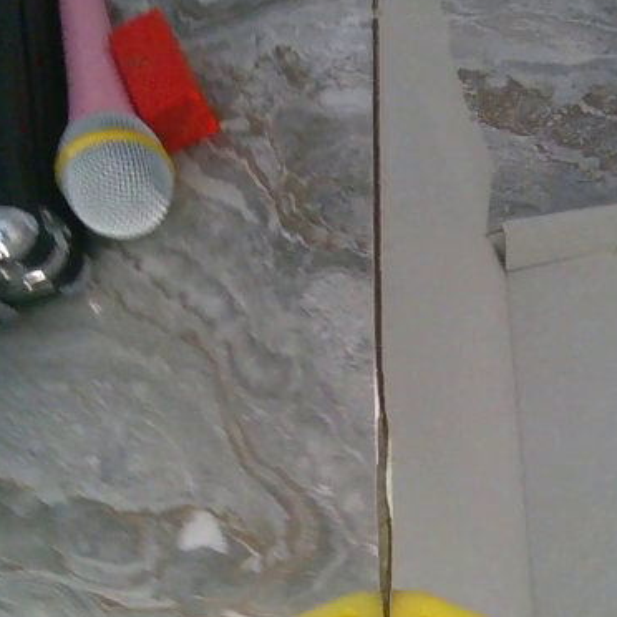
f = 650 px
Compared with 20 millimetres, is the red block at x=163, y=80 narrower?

No.

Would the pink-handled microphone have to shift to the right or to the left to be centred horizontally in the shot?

Right.

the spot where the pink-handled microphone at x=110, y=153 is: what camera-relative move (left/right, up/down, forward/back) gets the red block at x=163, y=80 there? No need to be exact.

14 millimetres to the left; 45 millimetres down; 28 millimetres back.

